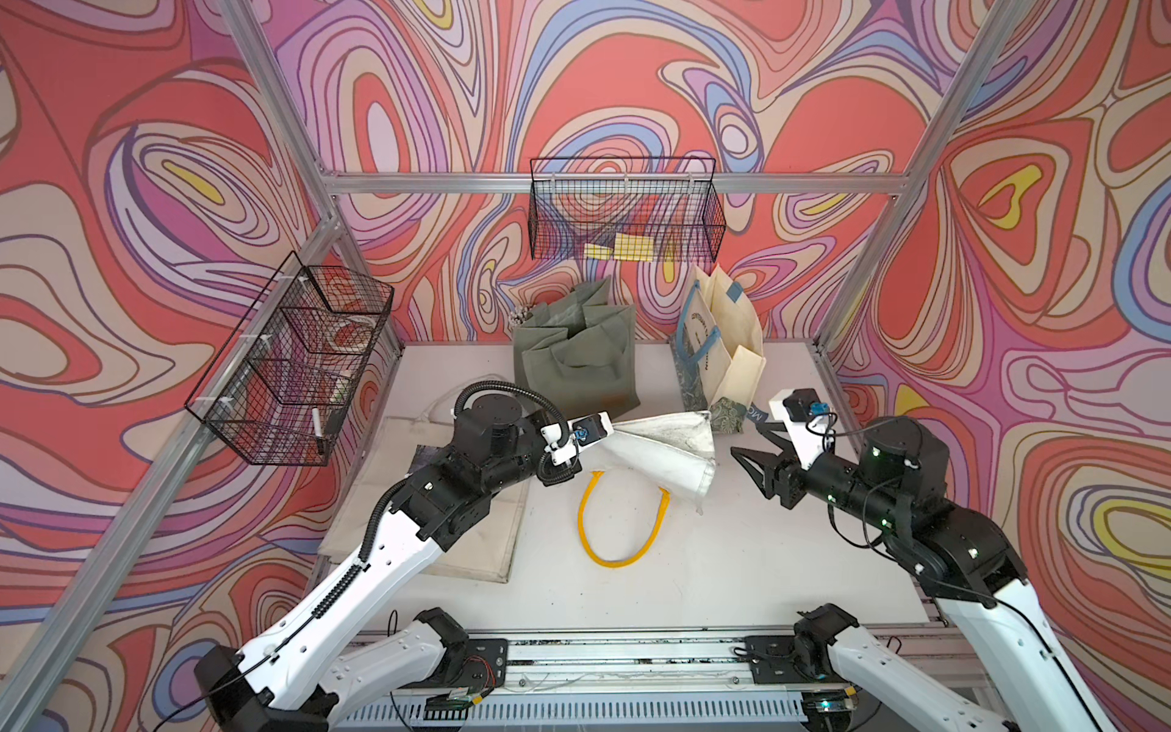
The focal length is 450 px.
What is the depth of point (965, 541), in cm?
41.6
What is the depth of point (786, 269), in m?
1.11
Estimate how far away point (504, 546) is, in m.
0.85
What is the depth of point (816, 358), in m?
1.23
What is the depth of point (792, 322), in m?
1.24
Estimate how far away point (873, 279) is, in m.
1.07
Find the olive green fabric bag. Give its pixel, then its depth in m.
(574, 348), 0.843 m
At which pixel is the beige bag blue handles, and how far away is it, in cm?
(718, 355), 92.1 cm
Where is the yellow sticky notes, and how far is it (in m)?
(633, 246), 0.936 m
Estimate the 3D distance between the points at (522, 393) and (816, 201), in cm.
86.6
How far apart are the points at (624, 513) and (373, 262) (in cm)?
82.2
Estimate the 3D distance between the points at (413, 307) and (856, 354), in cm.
114.3
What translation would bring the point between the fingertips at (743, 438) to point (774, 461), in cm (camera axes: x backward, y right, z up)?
8.7, 0.7, -1.7
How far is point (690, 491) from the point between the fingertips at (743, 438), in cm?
11.6
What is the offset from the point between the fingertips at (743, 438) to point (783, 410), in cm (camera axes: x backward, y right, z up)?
10.8, 0.9, 4.6
